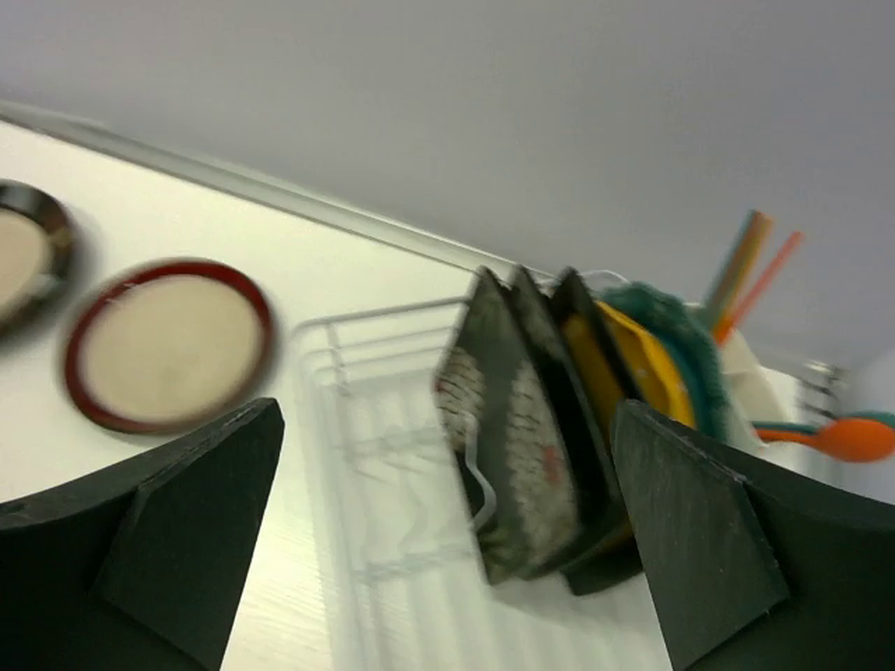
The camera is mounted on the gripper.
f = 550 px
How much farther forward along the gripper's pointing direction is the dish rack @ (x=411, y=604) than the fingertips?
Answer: Approximately 4.5 centimetres.
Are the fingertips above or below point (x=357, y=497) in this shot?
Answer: Above.
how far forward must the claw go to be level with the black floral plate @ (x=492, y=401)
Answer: Approximately 15.3 centimetres.
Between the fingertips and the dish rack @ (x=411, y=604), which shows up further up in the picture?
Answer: The fingertips.
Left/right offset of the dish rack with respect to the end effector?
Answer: 2.6 centimetres to the left.
